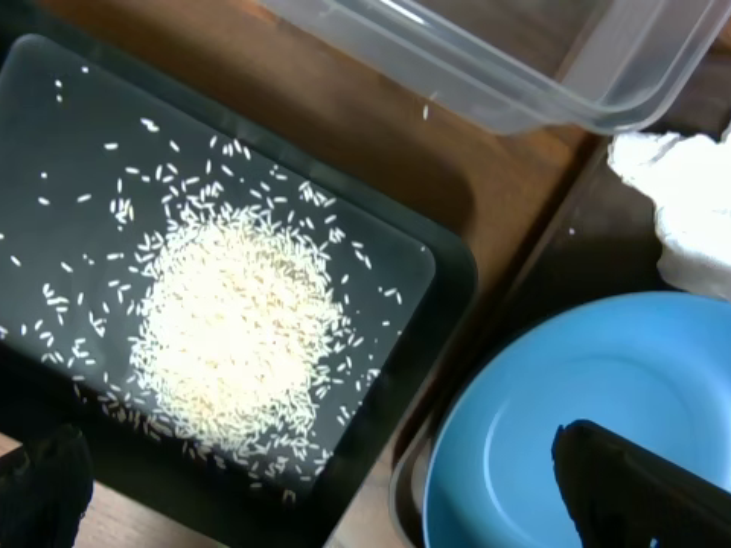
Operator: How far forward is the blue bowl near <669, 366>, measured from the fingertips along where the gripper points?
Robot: Estimated 0.140 meters.
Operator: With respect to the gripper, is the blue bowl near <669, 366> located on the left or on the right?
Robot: Right, I think.
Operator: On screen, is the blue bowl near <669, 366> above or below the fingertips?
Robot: The blue bowl near <669, 366> appears above the fingertips in the picture.
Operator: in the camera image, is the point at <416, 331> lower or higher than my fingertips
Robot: In the camera image, the point at <416, 331> appears higher than the fingertips.
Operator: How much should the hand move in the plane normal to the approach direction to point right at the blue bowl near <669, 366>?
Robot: You'd move 0.185 meters right and 0.084 meters down.
